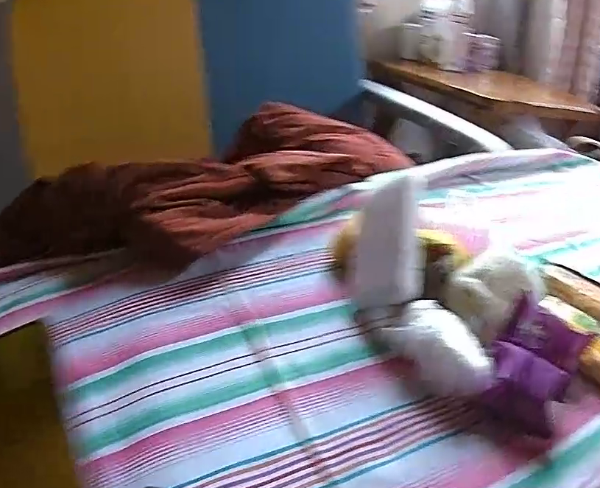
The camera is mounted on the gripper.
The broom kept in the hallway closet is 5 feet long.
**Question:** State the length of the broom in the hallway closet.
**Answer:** 5 feet

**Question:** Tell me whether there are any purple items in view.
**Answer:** Yes, there are purple items in view.

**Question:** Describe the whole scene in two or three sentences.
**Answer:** A striped cloth in pink, green and white covers a broad surface, with a rumpled reddish-brown cloth along its far edge. A cluster of small items, including purple packages and an upright white object, sits on the right side. Behind it are a yellow and blue backdrop and a wooden table holding some containers near a curtain.

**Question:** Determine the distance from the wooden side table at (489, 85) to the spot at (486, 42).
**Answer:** 31.8 centimetres

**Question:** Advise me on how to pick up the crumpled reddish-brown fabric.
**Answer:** Pinch a raised fold firmly and lift slowly, so that the soft fabric doesn't slip or drag other things along.

